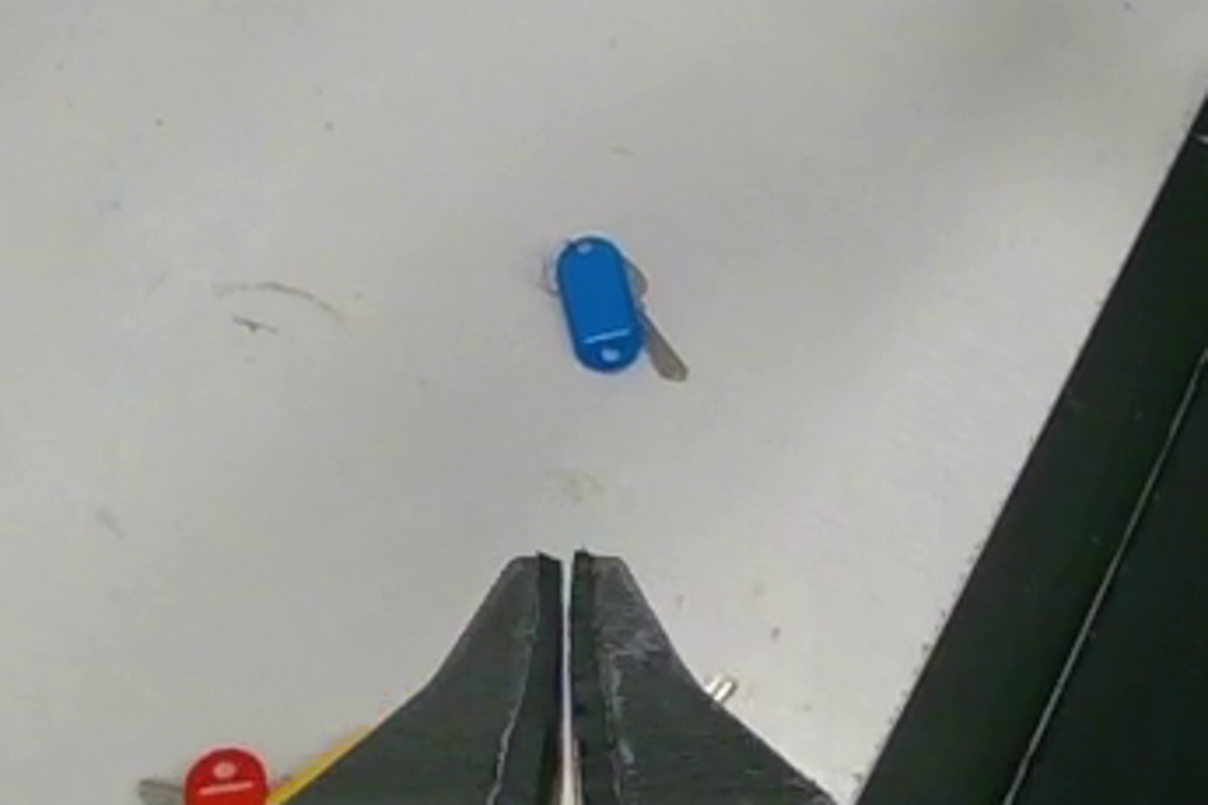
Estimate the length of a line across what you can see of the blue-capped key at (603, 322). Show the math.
Physical span ≈ 4.6 cm
Edge pixels: (580, 238), (617, 369)
Apparent span = √((617 - 580)² + (369 - 238)²) = 136 px
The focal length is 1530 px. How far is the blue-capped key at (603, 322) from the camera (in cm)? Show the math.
Distance = focal length × physical span / apparent span = 1530 × 4.6 / 136 = 51.7 cm
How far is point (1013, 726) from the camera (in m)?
0.430
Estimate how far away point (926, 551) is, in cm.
45.4
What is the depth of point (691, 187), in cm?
51.9
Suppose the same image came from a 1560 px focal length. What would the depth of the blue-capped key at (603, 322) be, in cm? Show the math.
Distance = focal length × physical span / apparent span = 1560 × 4.6 / 136 = 52.8 cm
